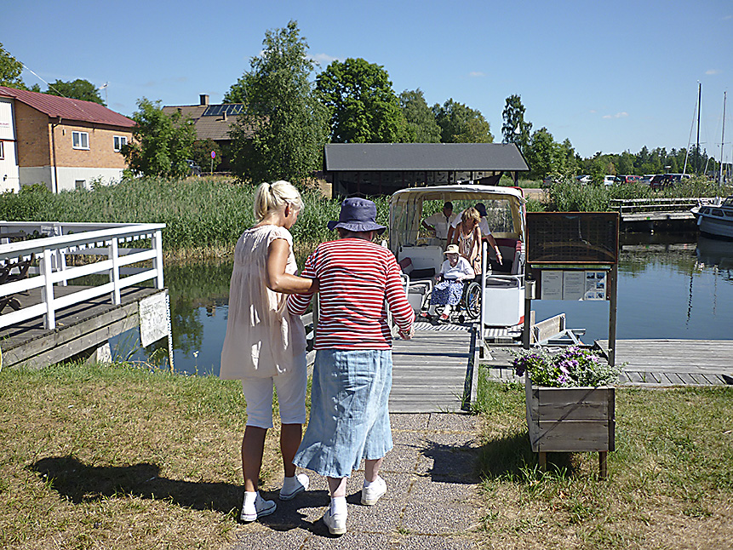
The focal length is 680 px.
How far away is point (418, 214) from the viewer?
14328mm

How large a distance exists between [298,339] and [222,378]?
1.70ft

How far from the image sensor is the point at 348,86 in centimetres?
6556

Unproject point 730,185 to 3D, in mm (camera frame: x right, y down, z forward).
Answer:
(30041, -7422, 55938)

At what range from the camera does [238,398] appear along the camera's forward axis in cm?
642

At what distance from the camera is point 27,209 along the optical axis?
27.9 meters

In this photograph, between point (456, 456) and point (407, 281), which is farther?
point (407, 281)

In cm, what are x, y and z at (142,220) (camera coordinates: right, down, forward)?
(-855, -210, 2584)

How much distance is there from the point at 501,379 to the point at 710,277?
22026mm

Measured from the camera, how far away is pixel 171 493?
4.29 metres

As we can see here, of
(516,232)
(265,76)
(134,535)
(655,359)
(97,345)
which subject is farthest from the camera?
(265,76)

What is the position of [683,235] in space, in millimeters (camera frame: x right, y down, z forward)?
(19651, -2456, 42000)

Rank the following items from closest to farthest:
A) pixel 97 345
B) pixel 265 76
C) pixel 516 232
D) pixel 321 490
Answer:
pixel 321 490 < pixel 97 345 < pixel 516 232 < pixel 265 76

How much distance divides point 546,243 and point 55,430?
17.2 feet

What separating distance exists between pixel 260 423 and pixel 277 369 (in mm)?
330

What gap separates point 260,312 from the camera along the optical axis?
3.92 meters

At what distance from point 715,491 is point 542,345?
4.40 metres

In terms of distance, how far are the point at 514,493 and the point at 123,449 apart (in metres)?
2.80

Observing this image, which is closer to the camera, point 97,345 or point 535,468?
point 535,468

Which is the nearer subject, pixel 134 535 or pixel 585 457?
pixel 134 535

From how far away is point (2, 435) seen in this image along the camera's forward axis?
202 inches

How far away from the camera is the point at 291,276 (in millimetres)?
3816

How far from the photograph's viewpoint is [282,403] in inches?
161
